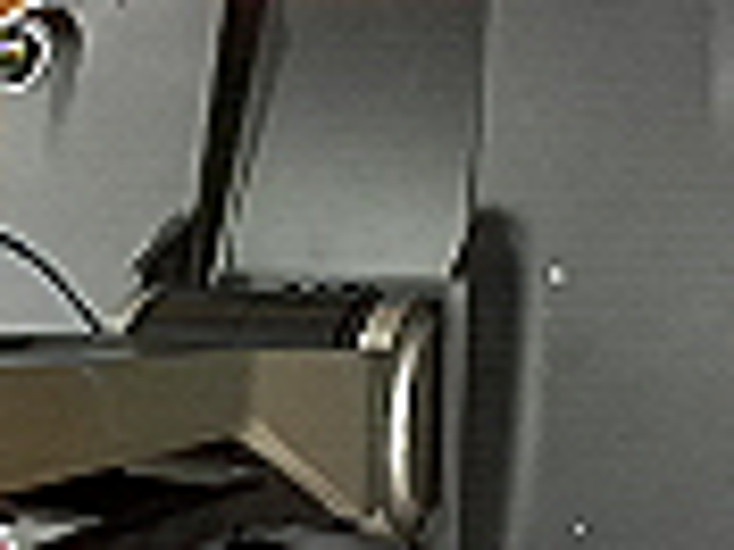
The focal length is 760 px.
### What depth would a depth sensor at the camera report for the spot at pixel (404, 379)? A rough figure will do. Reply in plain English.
Along the camera's viewing axis, the spot at pixel (404, 379) is 0.35 meters out.

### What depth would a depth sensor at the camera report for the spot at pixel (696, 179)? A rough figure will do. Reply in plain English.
Along the camera's viewing axis, the spot at pixel (696, 179) is 0.38 meters out.

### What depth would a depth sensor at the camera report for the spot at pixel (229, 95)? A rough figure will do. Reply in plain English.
Along the camera's viewing axis, the spot at pixel (229, 95) is 0.53 meters out.

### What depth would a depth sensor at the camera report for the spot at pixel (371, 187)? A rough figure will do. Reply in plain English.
Along the camera's viewing axis, the spot at pixel (371, 187) is 0.49 meters out.

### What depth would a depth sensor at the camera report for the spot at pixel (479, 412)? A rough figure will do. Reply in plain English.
Along the camera's viewing axis, the spot at pixel (479, 412) is 0.39 meters out.

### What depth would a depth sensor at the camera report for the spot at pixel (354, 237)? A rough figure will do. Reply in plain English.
Along the camera's viewing axis, the spot at pixel (354, 237) is 0.49 meters out.

